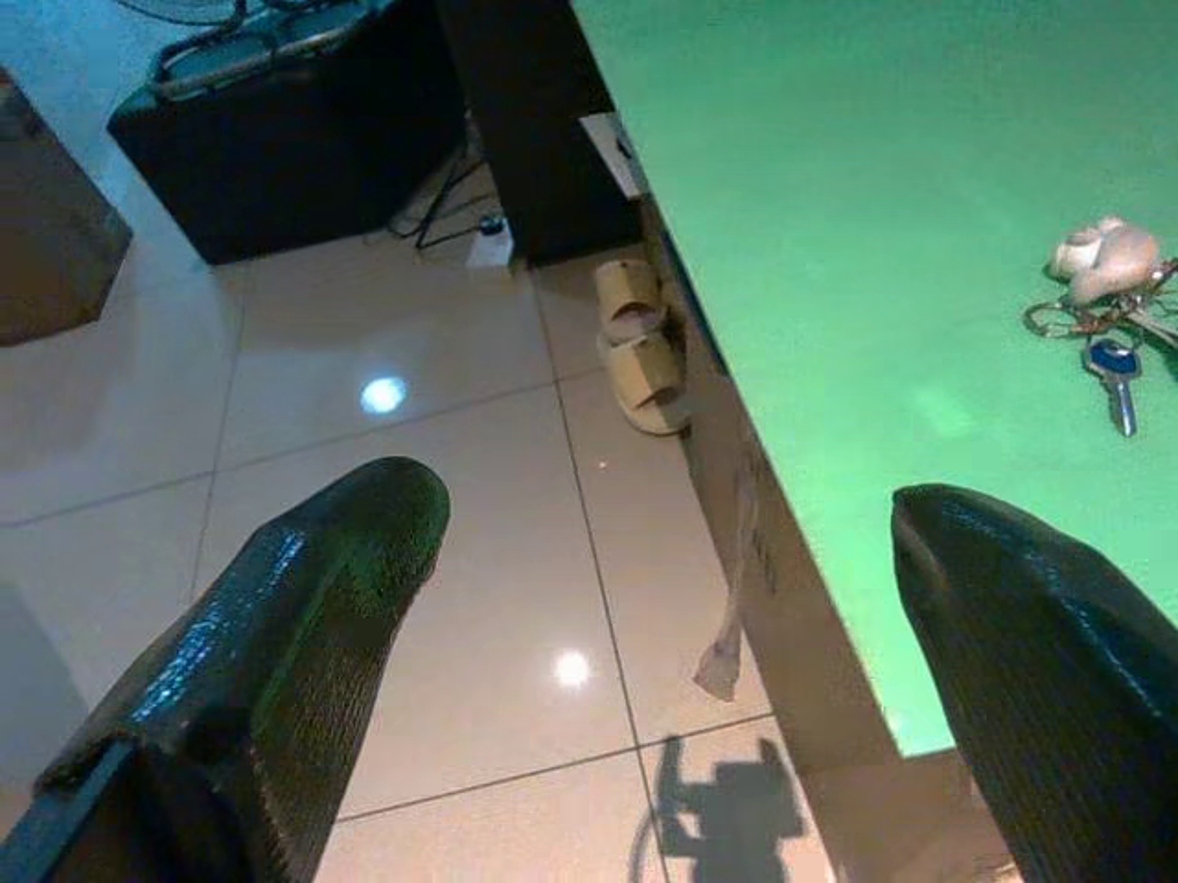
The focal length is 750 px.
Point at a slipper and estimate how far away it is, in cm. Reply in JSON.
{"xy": [645, 368], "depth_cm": 99.7}
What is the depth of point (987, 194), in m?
0.372
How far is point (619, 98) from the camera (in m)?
0.472
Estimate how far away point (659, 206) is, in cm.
40.3
